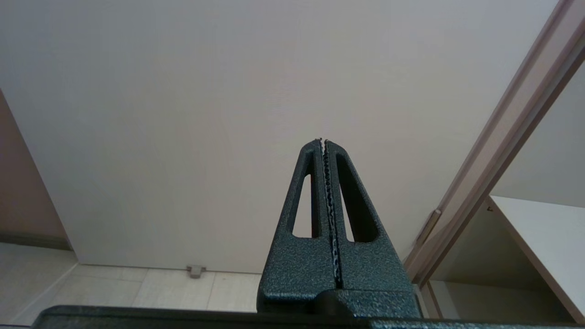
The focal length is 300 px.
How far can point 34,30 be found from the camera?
492 mm

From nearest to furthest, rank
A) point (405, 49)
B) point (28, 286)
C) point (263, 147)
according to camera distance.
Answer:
point (405, 49) → point (263, 147) → point (28, 286)

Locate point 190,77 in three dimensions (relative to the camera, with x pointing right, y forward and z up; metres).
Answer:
(-0.186, 0.536, 0.162)

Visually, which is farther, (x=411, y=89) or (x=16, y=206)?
(x=16, y=206)

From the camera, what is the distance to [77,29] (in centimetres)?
48.9

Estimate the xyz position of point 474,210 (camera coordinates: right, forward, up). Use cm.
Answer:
(43.9, 70.2, -10.7)

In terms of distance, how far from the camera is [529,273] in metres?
0.863

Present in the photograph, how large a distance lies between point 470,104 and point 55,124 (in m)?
0.828

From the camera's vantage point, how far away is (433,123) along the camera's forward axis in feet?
1.928

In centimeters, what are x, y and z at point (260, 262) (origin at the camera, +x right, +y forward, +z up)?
(-9.4, 86.0, -28.2)

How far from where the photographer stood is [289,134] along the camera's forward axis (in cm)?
60.5

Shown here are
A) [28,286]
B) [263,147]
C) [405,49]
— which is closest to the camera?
[405,49]

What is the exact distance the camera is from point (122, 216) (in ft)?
2.455

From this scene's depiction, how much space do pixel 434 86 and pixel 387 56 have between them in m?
0.112

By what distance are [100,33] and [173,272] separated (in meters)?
0.666

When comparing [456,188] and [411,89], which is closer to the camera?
[411,89]

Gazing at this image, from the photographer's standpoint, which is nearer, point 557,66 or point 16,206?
point 557,66

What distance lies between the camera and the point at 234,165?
0.651m

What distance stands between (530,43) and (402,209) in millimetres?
421

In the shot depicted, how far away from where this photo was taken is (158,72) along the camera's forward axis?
53.1cm

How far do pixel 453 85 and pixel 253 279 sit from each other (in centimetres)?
72.4

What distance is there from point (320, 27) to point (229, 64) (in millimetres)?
169

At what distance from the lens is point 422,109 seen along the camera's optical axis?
0.570 metres
